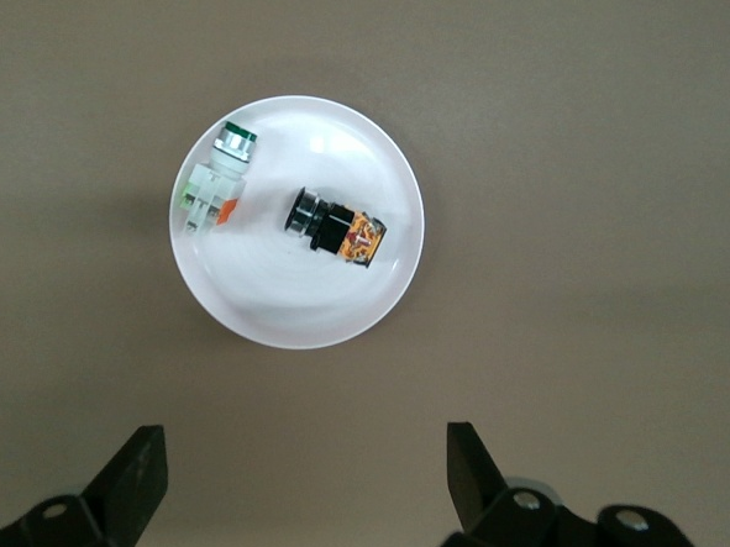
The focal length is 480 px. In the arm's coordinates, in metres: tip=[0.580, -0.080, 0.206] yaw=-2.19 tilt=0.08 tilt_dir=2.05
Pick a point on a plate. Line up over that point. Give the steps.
Plate: at (297, 317)
Spot straight below the gripper: (330, 284)
Error right in the picture ≈ -0.027 m
Error up in the picture ≈ -0.026 m
Picture right, in the arm's axes = (cos(yaw), sin(yaw)) = (cos(-2.19), sin(-2.19)) = (-0.580, -0.814)
Picture up, in the arm's axes = (-sin(yaw), cos(yaw)) = (0.814, -0.580)
Move = error right × picture right + error up × picture up = -0.027 × (-0.580, -0.814) + (-0.026) × (0.814, -0.580) = (-0.006, 0.037) m
Goal = tip + move = (0.580, -0.080) + (-0.006, 0.037) = (0.574, -0.043) m
Length of the move = √((-0.006)² + 0.037²) = 0.037 m
Already lined up (within 0.02 m)? 0.037 ≥ 0.02, so no
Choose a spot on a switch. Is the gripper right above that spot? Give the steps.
Switch: at (336, 226)
Spot straight below the gripper: (330, 284)
Error right in the picture ≈ 0.007 m
Error up in the picture ≈ 0.049 m
Picture right, in the arm's axes = (cos(yaw), sin(yaw)) = (cos(-2.19), sin(-2.19)) = (-0.580, -0.814)
Picture up, in the arm's axes = (-sin(yaw), cos(yaw)) = (0.814, -0.580)
Move = error right × picture right + error up × picture up = 0.007 × (-0.580, -0.814) + 0.049 × (0.814, -0.580) = (0.036, -0.034) m
Goal = tip + move = (0.580, -0.080) + (0.036, -0.034) = (0.616, -0.114) m
Length of the move = √(0.036² + (-0.034)²) = 0.050 m
Lined up (within 0.02 m)? 0.050 ≥ 0.02, so no
